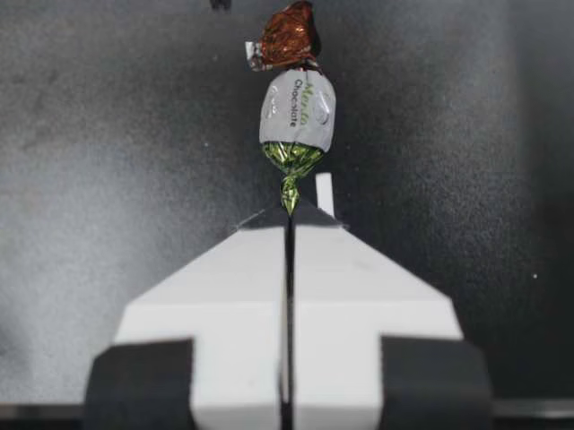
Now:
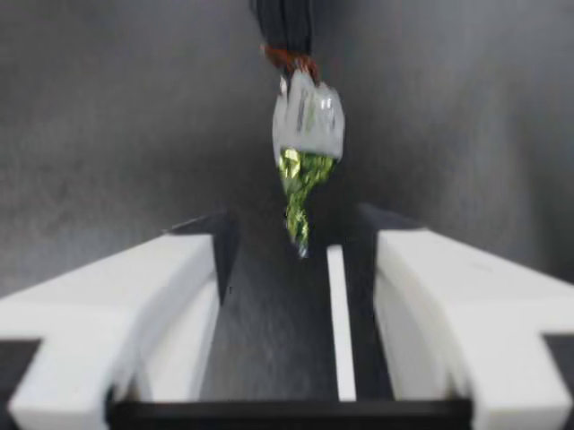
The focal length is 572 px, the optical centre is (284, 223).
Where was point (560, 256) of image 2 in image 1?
[551, 189]
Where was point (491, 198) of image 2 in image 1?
[486, 125]
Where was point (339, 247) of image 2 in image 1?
[329, 174]
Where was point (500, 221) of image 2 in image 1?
[493, 151]
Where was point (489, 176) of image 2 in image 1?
[486, 102]
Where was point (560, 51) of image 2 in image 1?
out of view
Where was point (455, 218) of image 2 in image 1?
[448, 146]
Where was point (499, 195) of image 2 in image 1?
[495, 123]
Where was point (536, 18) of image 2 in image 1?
out of view
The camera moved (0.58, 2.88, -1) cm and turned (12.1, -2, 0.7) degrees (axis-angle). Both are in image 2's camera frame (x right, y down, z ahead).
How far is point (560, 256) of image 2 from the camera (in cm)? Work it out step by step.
In image 1: (551, 189)
Lens distortion: small
Corrected for the turn = (551, 189) rotated by (-12.1, 2, -0.7) degrees = (579, 307)
Shift in y = 307 - 256 = 51 px
Pixels from centre = 307 - 223 = 84 px
Depth = (focal length * move down - pixels from centre * move ahead) / shift = (572 * 2.88 - 84 * (-1)) / 51 = (1647.36 - (-84)) / 51 = 1731.36 / 51 = 33.9 cm
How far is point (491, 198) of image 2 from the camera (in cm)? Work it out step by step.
In image 1: (486, 125)
Lens distortion: small
Corrected for the turn = (486, 125) rotated by (-12.1, 2, -0.7) degrees = (505, 244)
Shift in y = 244 - 198 = 46 px
Pixels from centre = 244 - 223 = 21 px
Depth = (focal length * move down - pixels from centre * move ahead) / shift = (572 * 2.88 - 21 * (-1)) / 46 = (1647.36 - (-21)) / 46 = 1668.36 / 46 = 36.3 cm
